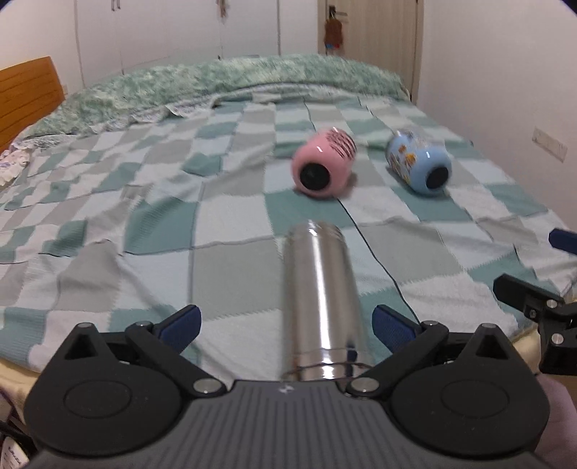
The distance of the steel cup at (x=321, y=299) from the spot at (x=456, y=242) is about twenty-two centimetres.
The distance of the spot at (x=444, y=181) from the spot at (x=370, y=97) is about sixty-six centimetres.
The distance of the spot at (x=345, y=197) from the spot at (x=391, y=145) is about fourteen centimetres.
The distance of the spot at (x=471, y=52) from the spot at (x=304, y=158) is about one hundred ninety-four centimetres.
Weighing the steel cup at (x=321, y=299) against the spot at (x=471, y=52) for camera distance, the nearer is the steel cup at (x=321, y=299).
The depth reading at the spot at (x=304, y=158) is thirty-six centimetres.
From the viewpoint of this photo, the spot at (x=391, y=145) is forty-two centimetres away.
